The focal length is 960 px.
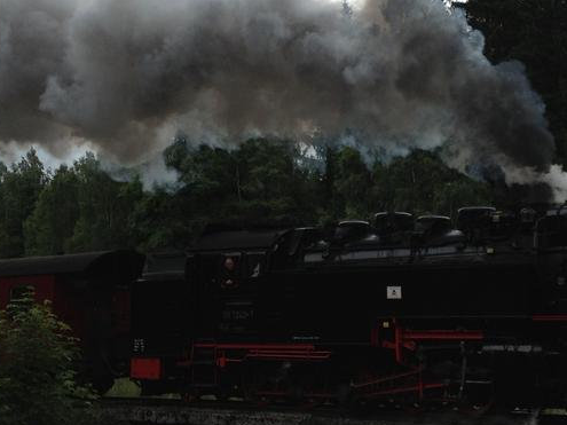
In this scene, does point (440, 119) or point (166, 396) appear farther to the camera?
point (166, 396)

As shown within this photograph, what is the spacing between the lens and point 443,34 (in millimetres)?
17401

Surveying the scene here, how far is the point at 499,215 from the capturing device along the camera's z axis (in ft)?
46.5

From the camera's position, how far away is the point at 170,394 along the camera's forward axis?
21.6m

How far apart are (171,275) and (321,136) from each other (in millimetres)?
4148

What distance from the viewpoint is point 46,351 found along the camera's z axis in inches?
568

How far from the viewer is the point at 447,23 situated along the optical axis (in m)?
17.6

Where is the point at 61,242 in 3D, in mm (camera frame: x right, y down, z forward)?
(-14371, 1859, 63304)

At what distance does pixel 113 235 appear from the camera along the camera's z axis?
5312cm

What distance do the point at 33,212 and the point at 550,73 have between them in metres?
45.4

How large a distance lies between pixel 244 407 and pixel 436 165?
17966mm

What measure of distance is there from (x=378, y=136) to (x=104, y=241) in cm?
3707

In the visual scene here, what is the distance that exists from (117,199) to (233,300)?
1467 inches

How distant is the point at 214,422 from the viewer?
1425 centimetres

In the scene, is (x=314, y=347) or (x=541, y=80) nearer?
(x=314, y=347)

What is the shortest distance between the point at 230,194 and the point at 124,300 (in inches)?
1056

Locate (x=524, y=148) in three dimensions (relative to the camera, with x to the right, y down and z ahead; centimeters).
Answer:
(437, -116, 1719)

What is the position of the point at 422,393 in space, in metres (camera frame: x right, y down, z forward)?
(2.08, 2.69, 14.52)

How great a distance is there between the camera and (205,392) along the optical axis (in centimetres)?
1775

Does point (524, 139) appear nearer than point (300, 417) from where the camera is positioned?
No

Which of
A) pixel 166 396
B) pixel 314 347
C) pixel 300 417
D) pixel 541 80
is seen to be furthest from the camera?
pixel 541 80

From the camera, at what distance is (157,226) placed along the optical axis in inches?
1805

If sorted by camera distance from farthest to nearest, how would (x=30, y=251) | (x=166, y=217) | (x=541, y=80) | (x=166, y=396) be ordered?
(x=30, y=251) → (x=166, y=217) → (x=541, y=80) → (x=166, y=396)
